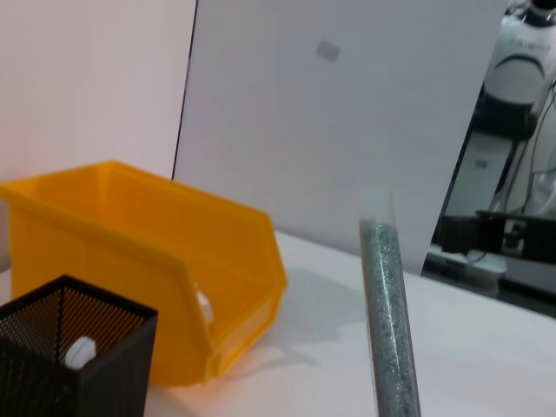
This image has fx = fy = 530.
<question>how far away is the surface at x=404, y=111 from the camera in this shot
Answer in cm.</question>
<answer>Looks like 70.6 centimeters.</answer>
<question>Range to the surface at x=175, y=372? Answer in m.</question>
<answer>Depth: 0.406 meters.</answer>
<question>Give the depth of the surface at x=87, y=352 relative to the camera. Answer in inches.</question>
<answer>It's about 10.3 inches away.</answer>
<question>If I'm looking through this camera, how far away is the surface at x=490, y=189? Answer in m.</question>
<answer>I'd say 2.368 meters.</answer>
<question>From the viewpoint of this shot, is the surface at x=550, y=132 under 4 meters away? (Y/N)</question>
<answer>Y</answer>
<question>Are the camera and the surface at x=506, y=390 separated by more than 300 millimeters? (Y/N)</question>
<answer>Y</answer>
